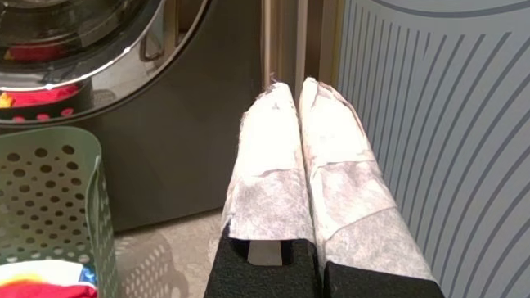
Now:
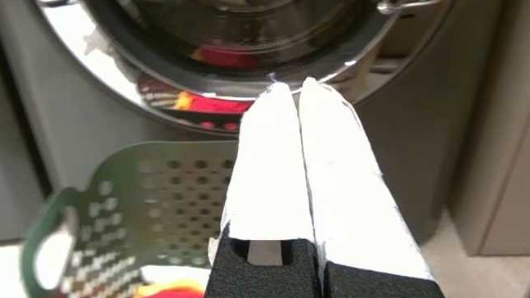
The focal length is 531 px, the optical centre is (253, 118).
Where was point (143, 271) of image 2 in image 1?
out of view
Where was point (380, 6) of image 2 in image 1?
out of view
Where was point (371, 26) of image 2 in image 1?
[150, 5]
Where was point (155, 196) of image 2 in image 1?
out of view
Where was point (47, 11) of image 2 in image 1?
out of view
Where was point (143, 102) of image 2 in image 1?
out of view
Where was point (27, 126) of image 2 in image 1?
out of view
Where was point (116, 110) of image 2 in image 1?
out of view
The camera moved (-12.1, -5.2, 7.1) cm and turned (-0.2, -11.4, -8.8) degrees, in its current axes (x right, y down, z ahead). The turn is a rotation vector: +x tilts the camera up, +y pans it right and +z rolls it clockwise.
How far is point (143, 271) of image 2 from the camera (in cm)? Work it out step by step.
Match in image 1: out of view, so can't triangulate
Depth by eye ≈ 82.4 cm
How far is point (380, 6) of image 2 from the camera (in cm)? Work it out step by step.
Match in image 1: out of view, so can't triangulate
Depth by eye ≈ 66.1 cm
